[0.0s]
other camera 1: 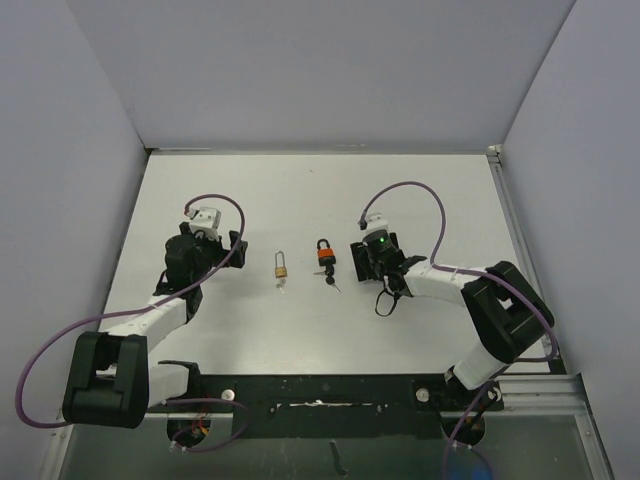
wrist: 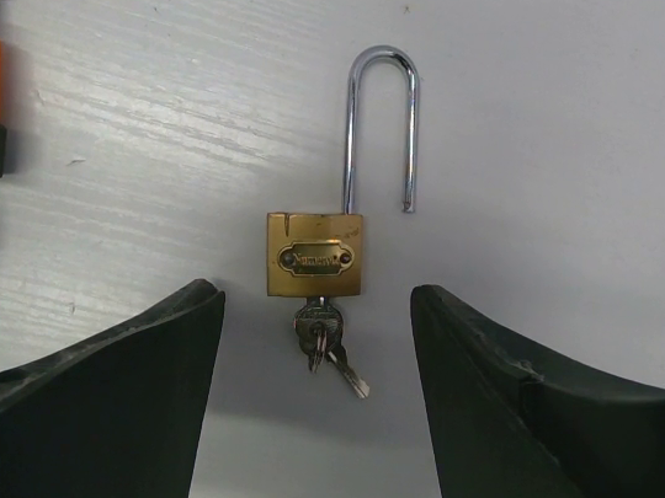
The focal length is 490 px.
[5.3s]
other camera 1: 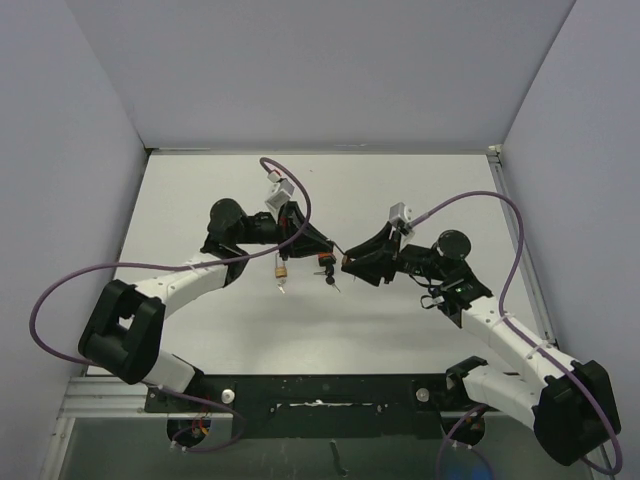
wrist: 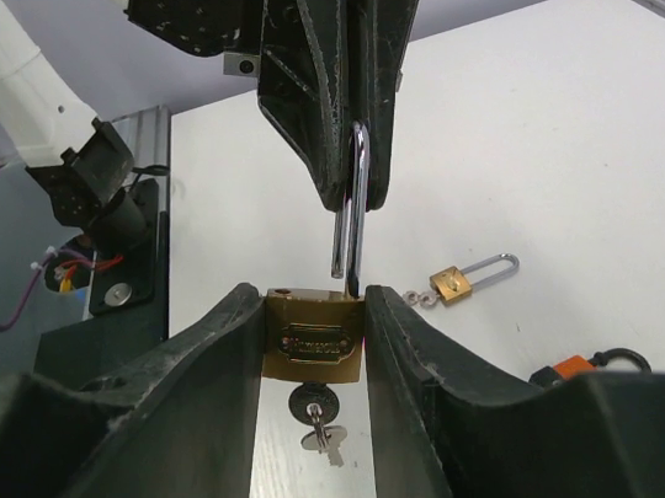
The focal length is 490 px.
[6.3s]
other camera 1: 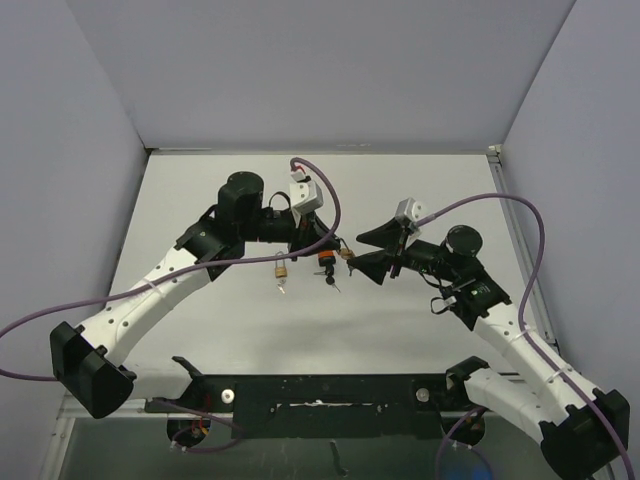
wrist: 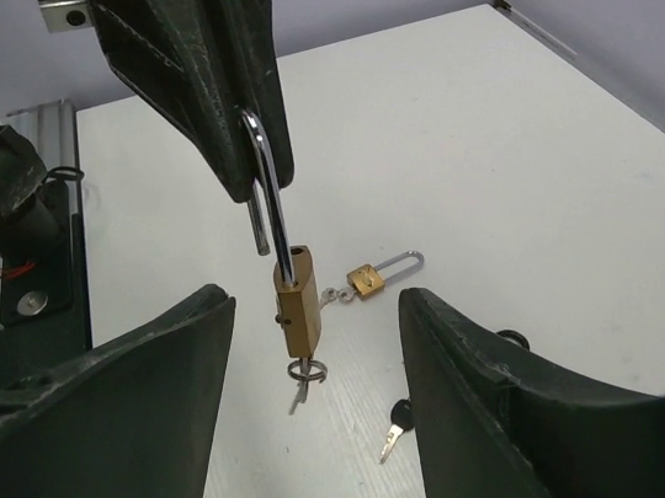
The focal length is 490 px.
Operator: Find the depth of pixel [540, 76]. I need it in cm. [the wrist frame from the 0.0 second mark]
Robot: It's roughly 16.3 cm from the lens.
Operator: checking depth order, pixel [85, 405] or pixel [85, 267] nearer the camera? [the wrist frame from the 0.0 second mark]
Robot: Pixel [85, 405] sits closer.
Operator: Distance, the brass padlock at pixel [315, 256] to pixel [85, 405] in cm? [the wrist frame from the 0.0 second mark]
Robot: Around 9.2 cm.
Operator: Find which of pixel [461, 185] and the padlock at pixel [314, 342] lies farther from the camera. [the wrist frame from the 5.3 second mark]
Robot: Probably pixel [461, 185].
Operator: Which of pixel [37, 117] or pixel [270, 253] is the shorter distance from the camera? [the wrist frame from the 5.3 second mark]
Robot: Pixel [37, 117] is closer to the camera.
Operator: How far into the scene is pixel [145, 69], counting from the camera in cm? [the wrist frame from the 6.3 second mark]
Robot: About 15.6 cm.
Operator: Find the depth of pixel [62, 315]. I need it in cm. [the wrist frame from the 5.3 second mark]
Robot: It's roughly 50.7 cm from the lens.
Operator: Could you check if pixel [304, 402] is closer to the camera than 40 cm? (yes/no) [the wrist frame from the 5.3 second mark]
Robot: Yes
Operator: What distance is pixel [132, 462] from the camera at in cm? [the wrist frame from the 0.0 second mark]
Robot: It's 8.3 cm away.
